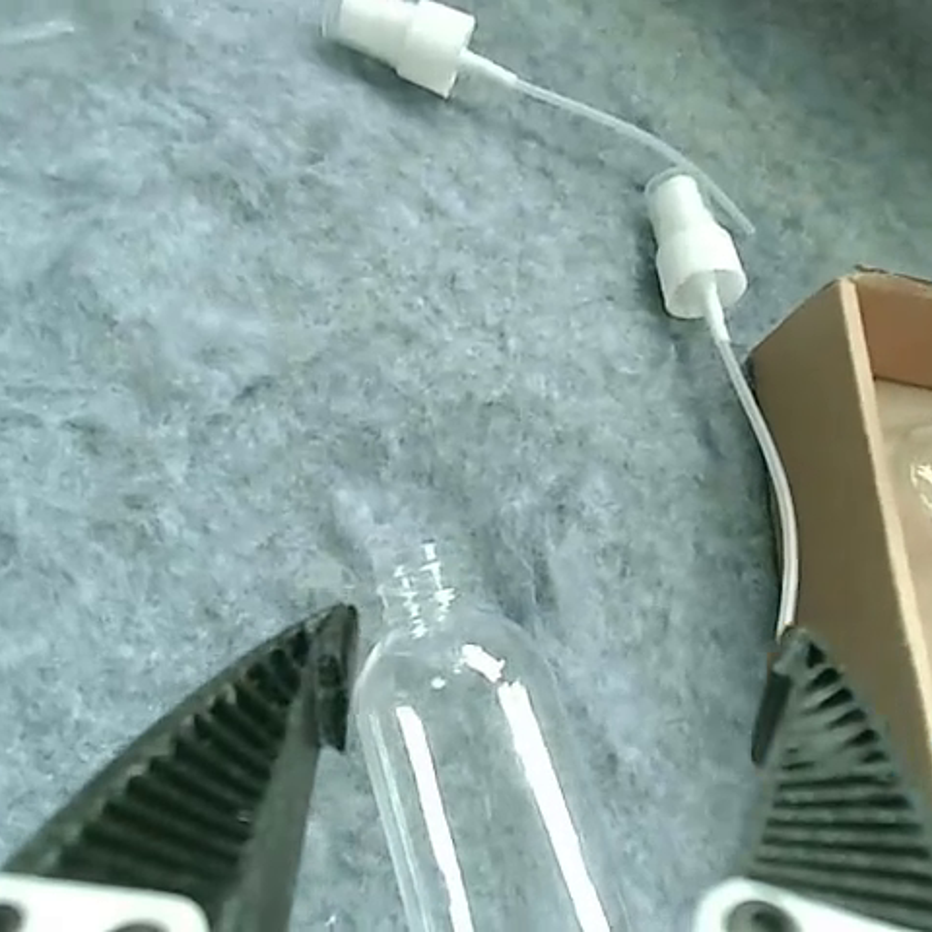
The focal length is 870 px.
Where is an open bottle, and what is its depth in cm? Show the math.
Position in the image: (468, 779)
Edges: (369, 779), (562, 726)
Size in pixels = √((562 − 369)² + (779 − 726)²) = 200 px
Real size ≈ 4.7 cm
Depth = focal length × real size ÷ size in pixels = 870 × 4.7 ÷ 200 = 20.4 cm
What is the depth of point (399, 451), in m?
0.219
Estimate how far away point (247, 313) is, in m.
0.221
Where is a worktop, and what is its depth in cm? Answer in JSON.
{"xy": [82, 389], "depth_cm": 20.3}
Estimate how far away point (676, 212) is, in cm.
25.7
